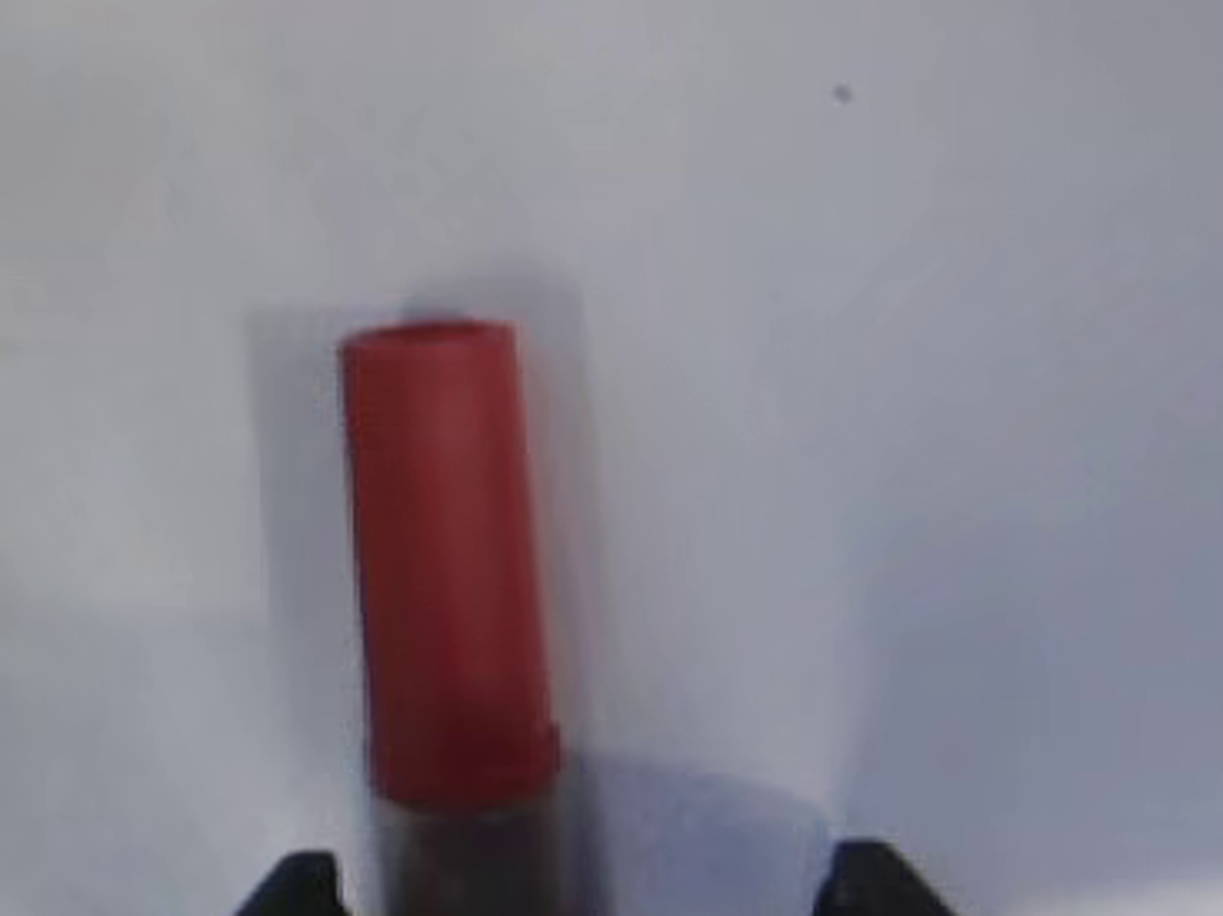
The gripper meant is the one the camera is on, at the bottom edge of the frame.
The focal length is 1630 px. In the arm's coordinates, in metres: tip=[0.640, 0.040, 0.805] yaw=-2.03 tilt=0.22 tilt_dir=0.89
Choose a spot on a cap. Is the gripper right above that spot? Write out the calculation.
Cap: at (451, 597)
Where the gripper would land: (571, 894)
Error right in the picture ≈ -0.008 m
Error up in the picture ≈ 0.025 m
Picture right, in the arm's axes = (cos(yaw), sin(yaw)) = (cos(-2.03), sin(-2.03)) = (-0.443, -0.896)
Picture up, in the arm's axes = (-sin(yaw), cos(yaw)) = (0.896, -0.443)
Move = error right * picture right + error up * picture up = -0.008 * (-0.443, -0.896) + 0.025 * (0.896, -0.443) = (0.026, -0.004) m
Goal = tip + move = (0.640, 0.040) + (0.026, -0.004) = (0.666, 0.036) m
Distance to move = sqrt(0.026^2 + (-0.004)^2) = 0.026 m
Lined up (within 0.02 m)? 0.026 >= 0.02, so no
